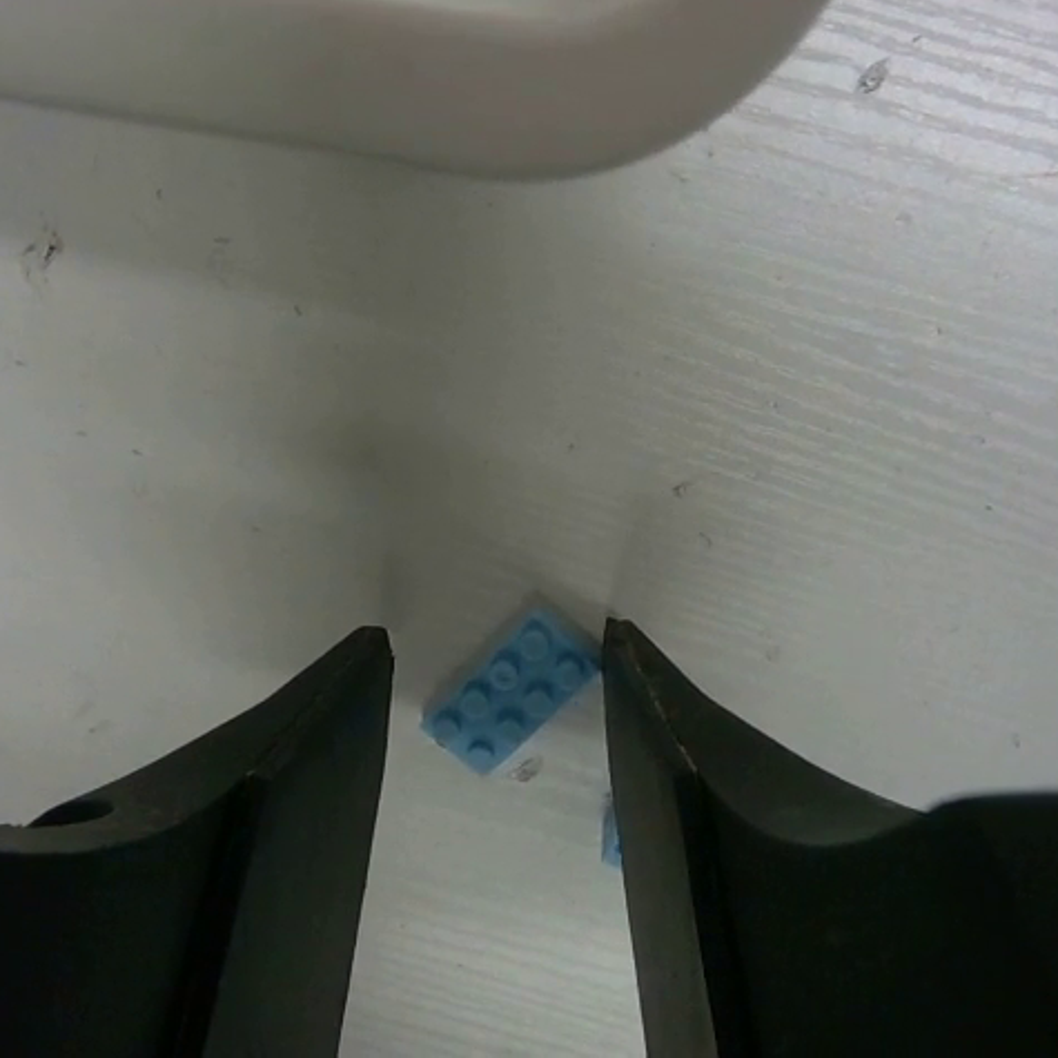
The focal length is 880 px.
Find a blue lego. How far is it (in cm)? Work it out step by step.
Location: (544, 662)
Endpoints: (484, 660), (544, 722)
Span in the image = √((544 − 484)² + (722 − 660)²) = 86 px
True span ≈ 1.6 cm
Depth = focal length × true span ÷ span in the image = 880 × 1.6 ÷ 86 = 16.4 cm
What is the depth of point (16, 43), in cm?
12.9
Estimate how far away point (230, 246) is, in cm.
13.6
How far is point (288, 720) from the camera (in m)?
0.101
